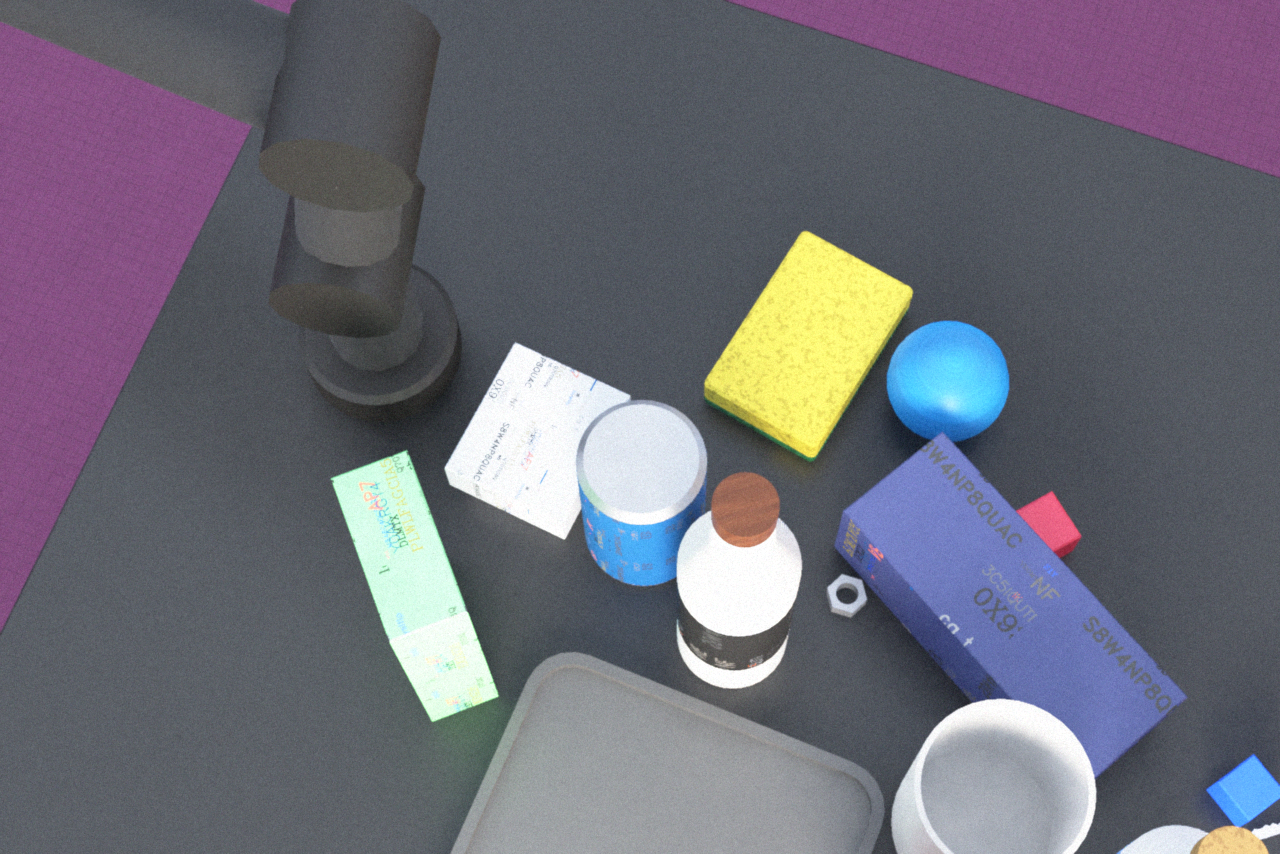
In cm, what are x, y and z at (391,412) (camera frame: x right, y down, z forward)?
(-13.9, -0.8, 114.9)

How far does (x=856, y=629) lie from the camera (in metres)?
1.120

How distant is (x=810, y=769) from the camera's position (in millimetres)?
1091

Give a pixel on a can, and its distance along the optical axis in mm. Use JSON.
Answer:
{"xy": [640, 488], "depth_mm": 1021}

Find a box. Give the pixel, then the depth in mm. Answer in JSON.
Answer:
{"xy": [414, 585], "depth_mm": 949}

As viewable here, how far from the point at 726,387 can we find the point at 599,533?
0.422 ft

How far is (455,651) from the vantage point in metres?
0.996

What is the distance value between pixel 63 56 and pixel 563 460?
125.5 cm

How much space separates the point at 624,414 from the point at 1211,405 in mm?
354

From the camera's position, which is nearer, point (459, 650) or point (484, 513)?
point (459, 650)

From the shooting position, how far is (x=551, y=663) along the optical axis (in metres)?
1.105

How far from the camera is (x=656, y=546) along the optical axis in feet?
3.470

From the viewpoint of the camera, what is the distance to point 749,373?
44.98 inches

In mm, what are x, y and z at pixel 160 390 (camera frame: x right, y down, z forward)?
(-274, -21, 1174)

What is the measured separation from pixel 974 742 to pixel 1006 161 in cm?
35.3

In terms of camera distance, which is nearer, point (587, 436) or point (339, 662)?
point (587, 436)

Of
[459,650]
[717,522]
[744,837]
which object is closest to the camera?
[717,522]

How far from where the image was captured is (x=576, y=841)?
108.0cm

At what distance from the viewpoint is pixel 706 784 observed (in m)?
1.089
